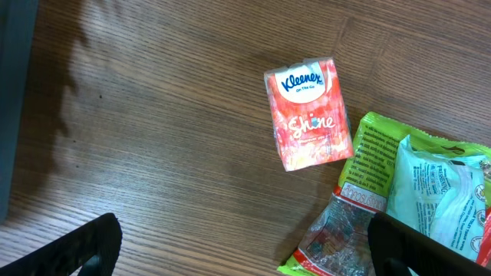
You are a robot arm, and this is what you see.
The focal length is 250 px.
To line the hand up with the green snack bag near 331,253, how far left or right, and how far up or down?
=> right by 75 mm; down by 112 mm
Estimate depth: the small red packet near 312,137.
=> 180 mm
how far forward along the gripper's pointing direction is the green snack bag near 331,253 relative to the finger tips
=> 78 mm
